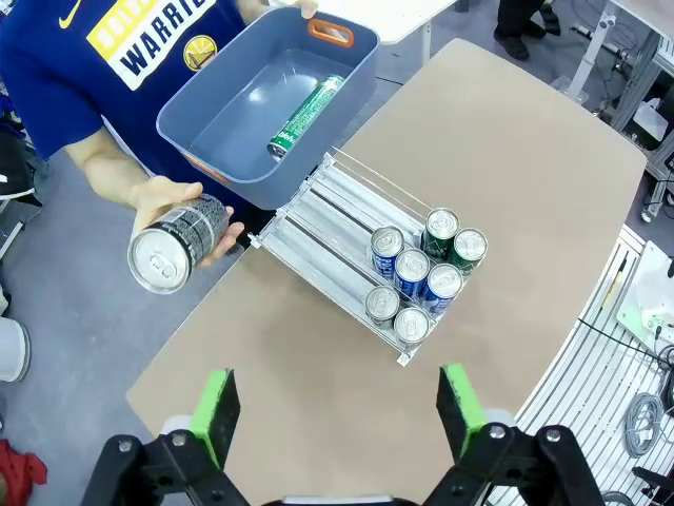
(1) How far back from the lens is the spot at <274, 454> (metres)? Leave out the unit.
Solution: 0.615
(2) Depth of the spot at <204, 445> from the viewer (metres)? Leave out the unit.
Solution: 0.094
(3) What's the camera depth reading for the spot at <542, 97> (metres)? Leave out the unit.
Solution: 0.774
